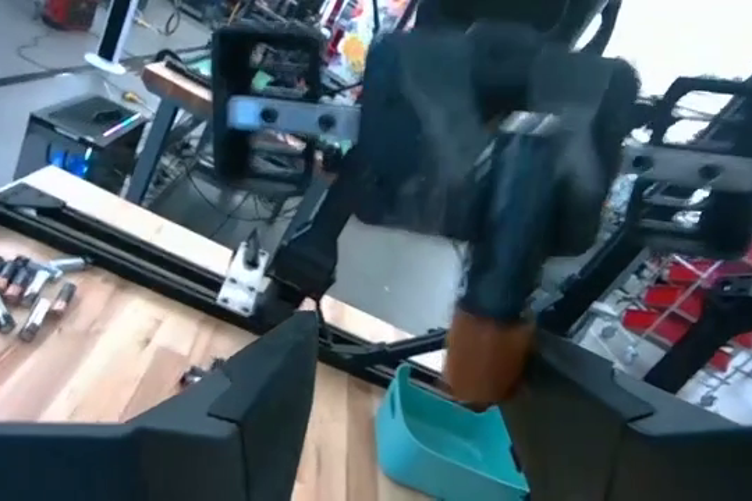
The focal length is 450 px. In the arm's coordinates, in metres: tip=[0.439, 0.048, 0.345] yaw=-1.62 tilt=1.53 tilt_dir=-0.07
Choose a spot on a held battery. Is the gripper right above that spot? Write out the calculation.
Held battery: pixel (488, 354)
Spot straight below the gripper: below the picture
Error right in the picture ≈ 0.005 m
Error up in the picture ≈ -0.025 m, ignoring height (the point only appears above the landing spot because of the viewpoint)
Picture right, in the arm's axes = (cos(yaw), sin(yaw)) = (cos(-1.62), sin(-1.62)) = (-0.049, -0.999)
Picture up, in the arm's axes = (-sin(yaw), cos(yaw)) = (0.999, -0.049)
Move = error right * picture right + error up * picture up = 0.005 * (-0.049, -0.999) + (-0.025) * (0.999, -0.049) = (-0.025, -0.004) m
New position = tip + move = (0.439, 0.048) + (-0.025, -0.004) = (0.414, 0.044) m
Distance to move = sqrt((-0.025)^2 + (-0.004)^2) = 0.025 m
Lined up (within 0.02 m)? 0.025 >= 0.02, so no
